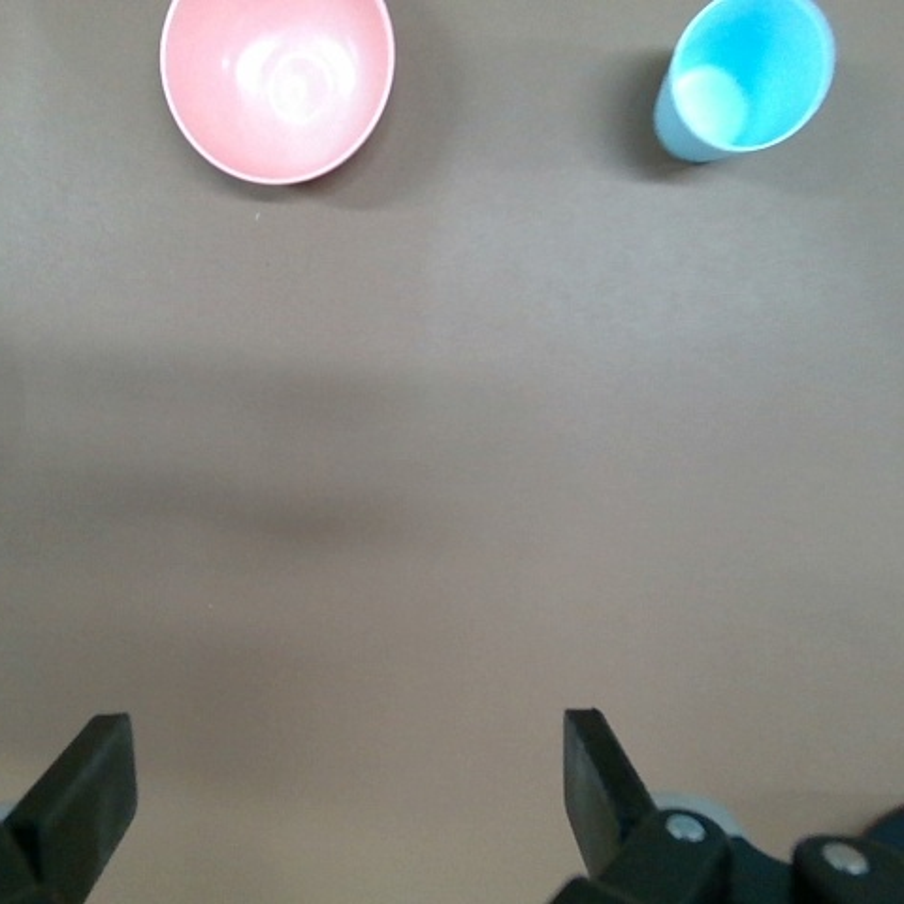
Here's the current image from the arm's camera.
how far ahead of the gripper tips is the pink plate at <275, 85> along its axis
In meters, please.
About 0.321m along the axis.

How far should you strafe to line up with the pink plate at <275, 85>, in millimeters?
Something like 64mm to the left.

